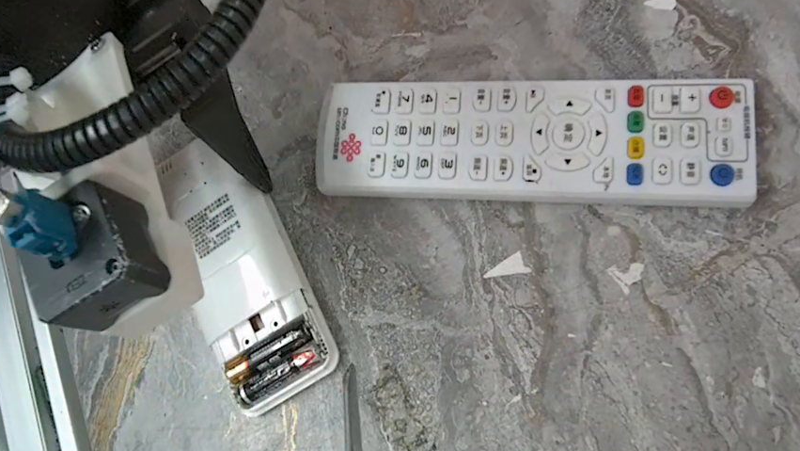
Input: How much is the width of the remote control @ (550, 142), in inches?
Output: 1.9
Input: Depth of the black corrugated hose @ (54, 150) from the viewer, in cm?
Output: 15.9
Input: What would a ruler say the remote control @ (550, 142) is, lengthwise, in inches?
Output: 7.1
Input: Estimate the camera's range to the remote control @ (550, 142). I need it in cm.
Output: 26.6
